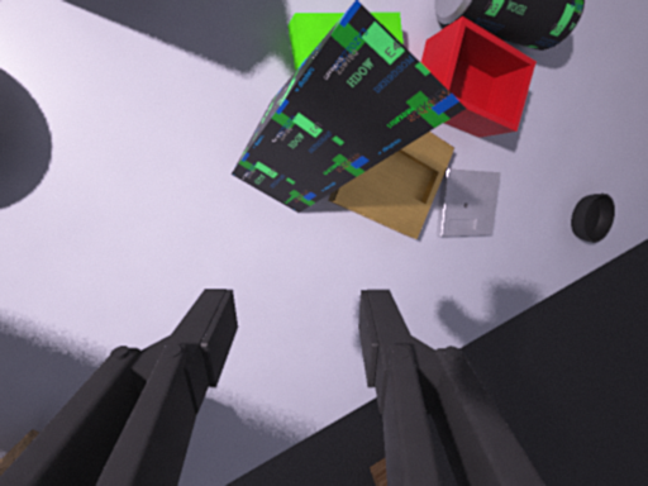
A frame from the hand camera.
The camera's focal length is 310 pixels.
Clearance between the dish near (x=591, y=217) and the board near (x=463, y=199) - 6 in
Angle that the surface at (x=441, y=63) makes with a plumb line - 0°
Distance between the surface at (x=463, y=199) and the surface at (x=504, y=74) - 5 in
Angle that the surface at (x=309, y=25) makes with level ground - 0°
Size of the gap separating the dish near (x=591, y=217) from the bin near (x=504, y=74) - 8 in
